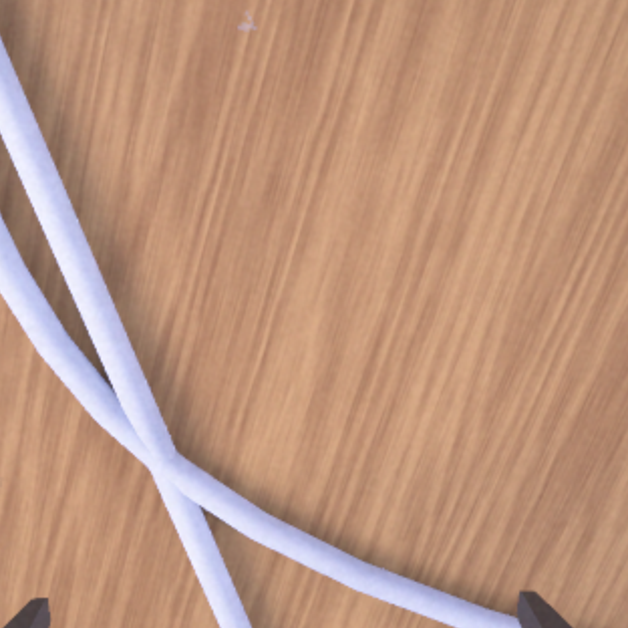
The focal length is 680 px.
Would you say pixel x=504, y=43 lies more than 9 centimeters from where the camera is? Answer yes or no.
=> Yes
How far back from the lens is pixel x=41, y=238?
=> 13.5 centimeters
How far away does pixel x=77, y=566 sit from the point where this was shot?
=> 15.9 centimeters
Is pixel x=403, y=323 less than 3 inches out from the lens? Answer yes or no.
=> No
